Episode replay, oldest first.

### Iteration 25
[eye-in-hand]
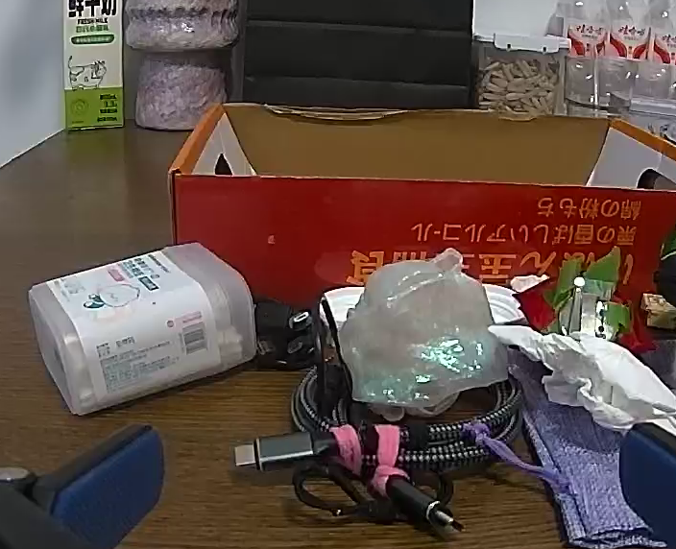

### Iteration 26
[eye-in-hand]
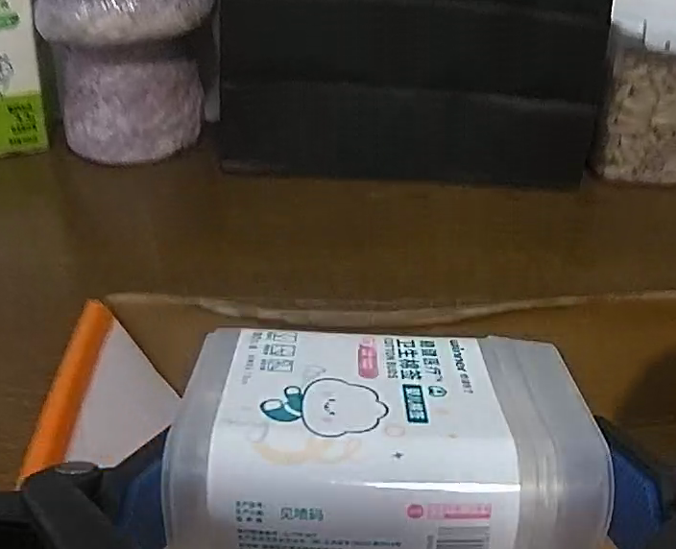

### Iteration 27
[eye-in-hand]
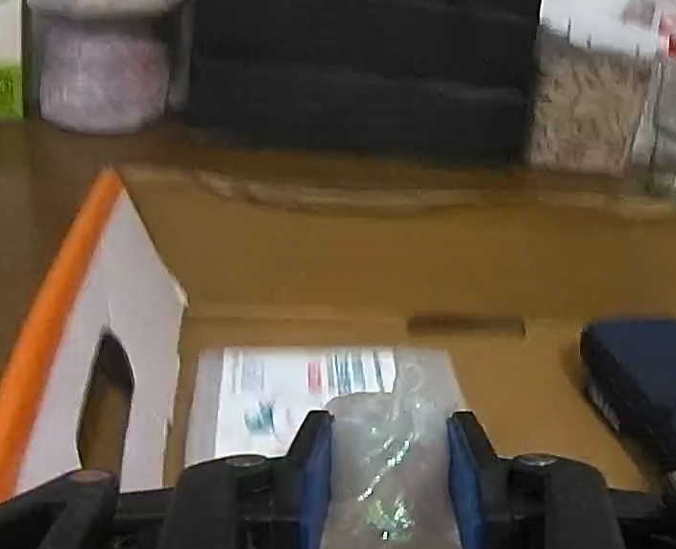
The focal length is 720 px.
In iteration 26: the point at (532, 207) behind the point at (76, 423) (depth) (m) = 0.256
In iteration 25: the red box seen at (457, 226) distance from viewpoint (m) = 0.353
